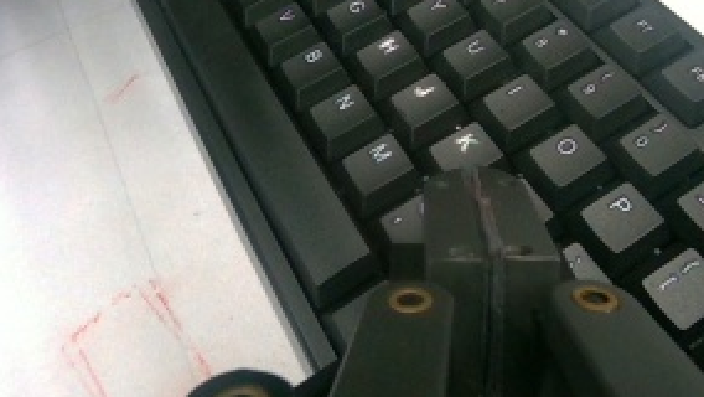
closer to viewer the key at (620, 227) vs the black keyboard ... key
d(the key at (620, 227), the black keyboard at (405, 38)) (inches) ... 3
